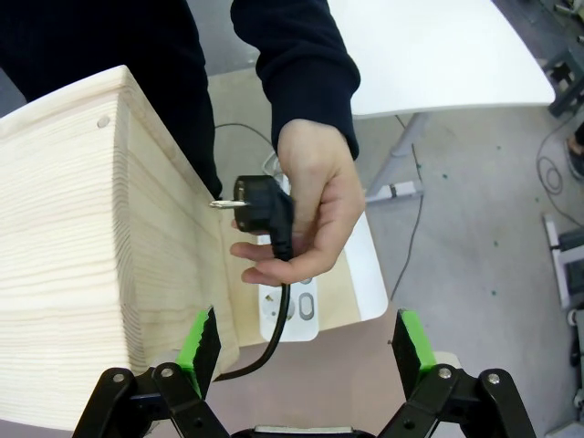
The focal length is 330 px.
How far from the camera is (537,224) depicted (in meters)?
1.429

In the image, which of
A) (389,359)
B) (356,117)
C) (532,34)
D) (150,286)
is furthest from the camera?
(532,34)

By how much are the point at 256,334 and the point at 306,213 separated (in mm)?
225

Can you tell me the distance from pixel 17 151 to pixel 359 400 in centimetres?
49.1

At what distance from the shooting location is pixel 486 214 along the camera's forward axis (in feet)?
4.722

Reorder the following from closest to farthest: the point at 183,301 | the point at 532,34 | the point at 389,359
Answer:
the point at 183,301
the point at 389,359
the point at 532,34

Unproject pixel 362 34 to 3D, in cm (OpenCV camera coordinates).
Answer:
(14.9, -41.0, 61.3)

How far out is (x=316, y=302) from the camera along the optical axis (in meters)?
0.377

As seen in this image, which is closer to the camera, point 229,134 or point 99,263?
point 99,263

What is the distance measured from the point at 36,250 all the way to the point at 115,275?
54 mm

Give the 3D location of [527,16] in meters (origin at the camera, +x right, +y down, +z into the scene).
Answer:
(2.016, -1.795, 1.877)

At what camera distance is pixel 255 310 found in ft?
1.342

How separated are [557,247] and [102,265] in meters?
1.946

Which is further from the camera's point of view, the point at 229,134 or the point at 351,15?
the point at 229,134

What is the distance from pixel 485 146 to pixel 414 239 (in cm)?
71.0

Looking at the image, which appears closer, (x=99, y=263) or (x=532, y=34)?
(x=99, y=263)

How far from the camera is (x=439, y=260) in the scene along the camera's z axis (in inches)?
54.58

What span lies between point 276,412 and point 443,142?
1539 mm

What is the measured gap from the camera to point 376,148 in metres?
1.557

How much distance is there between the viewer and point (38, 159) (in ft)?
0.481

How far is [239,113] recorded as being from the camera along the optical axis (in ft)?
5.381

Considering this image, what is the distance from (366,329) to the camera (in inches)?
18.01

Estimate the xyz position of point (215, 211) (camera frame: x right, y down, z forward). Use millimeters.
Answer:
(-101, -20, 427)
